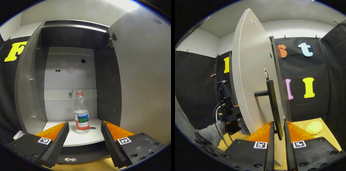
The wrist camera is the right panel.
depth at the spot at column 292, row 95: 94.3 cm
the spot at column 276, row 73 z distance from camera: 40.7 cm
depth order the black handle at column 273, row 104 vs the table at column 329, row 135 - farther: The table
